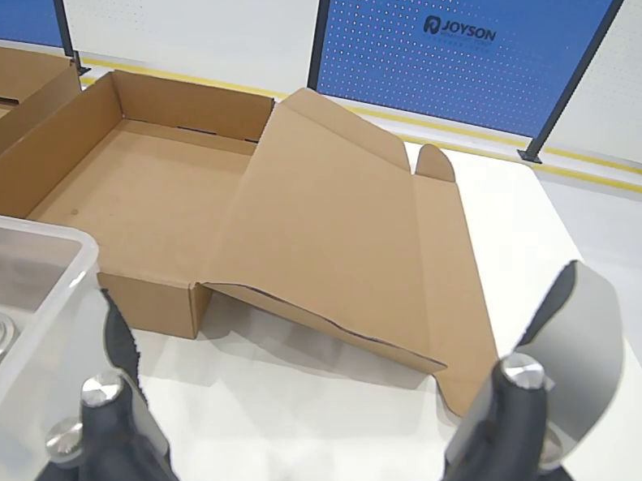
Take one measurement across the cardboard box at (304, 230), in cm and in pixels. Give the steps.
Physical size: about 48.0 cm
Edges: (5, 151), (478, 276)
Apparent size = sqrt((478 - 5)^2 + (276 - 151)^2) = 489 px
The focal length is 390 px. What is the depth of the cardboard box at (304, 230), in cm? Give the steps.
Distance from the camera = focal length * physical size / apparent size = 390 * 48.0 / 489 = 38.3 cm
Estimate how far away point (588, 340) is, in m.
0.084
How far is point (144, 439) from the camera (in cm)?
7.8
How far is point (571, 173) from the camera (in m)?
2.313
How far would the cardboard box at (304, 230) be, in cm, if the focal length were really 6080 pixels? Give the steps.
Distance from the camera = focal length * physical size / apparent size = 6080 * 48.0 / 489 = 596.8 cm
